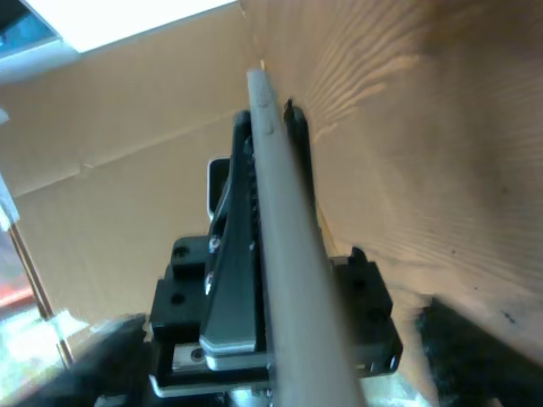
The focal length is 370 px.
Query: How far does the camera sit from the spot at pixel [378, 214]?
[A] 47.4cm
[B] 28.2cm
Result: A
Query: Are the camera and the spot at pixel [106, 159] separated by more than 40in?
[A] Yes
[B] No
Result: B
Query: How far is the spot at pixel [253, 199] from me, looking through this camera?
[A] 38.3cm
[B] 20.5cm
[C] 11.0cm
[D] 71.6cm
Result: C
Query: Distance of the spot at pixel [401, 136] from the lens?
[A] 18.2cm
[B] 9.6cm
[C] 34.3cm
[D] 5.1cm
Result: C
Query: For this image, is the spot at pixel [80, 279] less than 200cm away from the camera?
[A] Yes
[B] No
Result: A
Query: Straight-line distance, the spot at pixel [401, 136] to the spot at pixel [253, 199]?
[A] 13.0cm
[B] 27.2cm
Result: B
